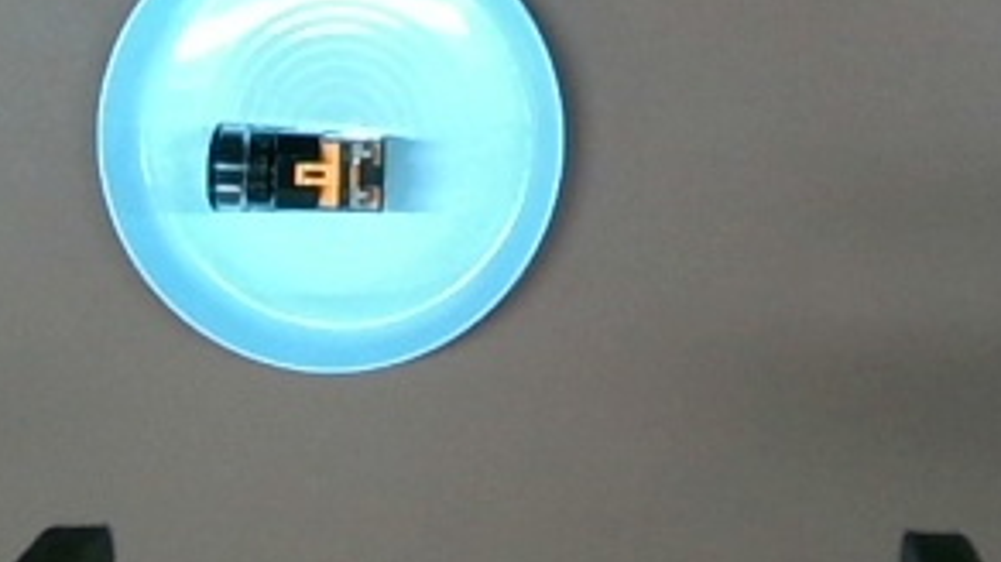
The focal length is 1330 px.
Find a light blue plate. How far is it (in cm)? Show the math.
Location: (317, 18)
Edge pixels: (97, 138), (563, 138)
Size in pixels = 563 - 97 = 466 px
True size ≈ 18.7 cm
Distance from the camera = focal length * true size / size in pixels = 1330 * 18.7 / 466 = 53.4 cm
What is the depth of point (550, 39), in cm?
53.8
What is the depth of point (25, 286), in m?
0.549
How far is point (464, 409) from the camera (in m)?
0.541
